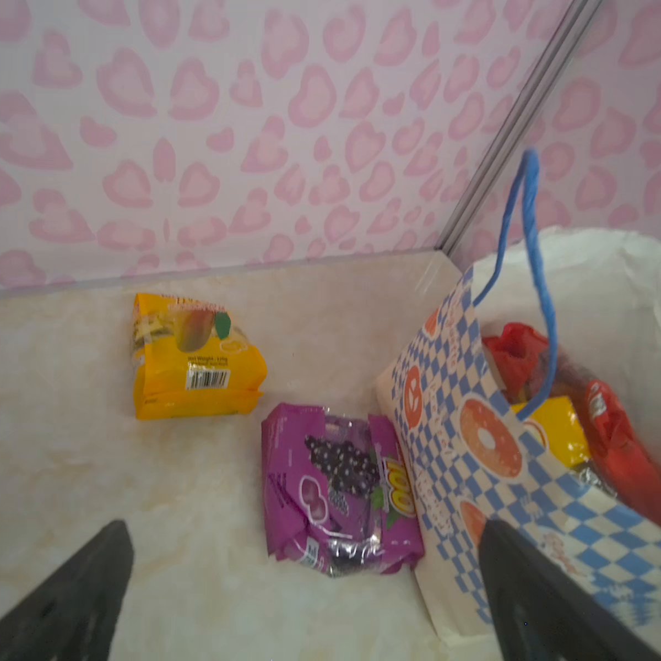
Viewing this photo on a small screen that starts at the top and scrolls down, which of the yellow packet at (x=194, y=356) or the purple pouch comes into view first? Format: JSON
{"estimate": "the yellow packet"}
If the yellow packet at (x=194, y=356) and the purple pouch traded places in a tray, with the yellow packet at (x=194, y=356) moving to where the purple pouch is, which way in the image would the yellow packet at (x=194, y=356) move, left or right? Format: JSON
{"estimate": "right"}
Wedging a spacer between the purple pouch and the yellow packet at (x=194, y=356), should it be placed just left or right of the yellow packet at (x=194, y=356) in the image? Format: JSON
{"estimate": "right"}
